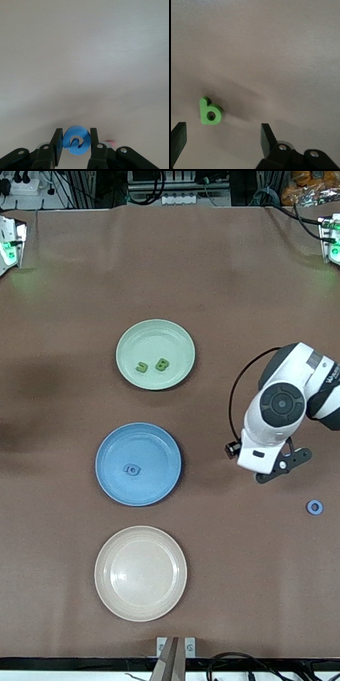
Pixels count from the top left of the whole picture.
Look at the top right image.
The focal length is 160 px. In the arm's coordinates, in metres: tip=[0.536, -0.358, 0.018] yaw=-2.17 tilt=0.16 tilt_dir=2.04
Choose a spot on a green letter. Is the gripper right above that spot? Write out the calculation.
Green letter: at (209, 112)
Spot straight below the gripper: (226, 121)
Offset right in the picture ≈ -0.018 m
Offset up in the picture ≈ 0.014 m
Picture right, in the arm's axes = (cos(yaw), sin(yaw)) = (cos(-2.17), sin(-2.17)) = (-0.564, -0.826)
Picture up, in the arm's axes = (-sin(yaw), cos(yaw)) = (0.826, -0.564)
Move = offset right · picture right + offset up · picture up = -0.018 · (-0.564, -0.826) + 0.014 · (0.826, -0.564) = (0.022, 0.007) m
New position = tip + move = (0.536, -0.358) + (0.022, 0.007) = (0.558, -0.351) m
Length of the move = √(0.022² + 0.007²) = 0.023 m
Lined up (within 0.02 m)? 0.023 ≥ 0.02, so no
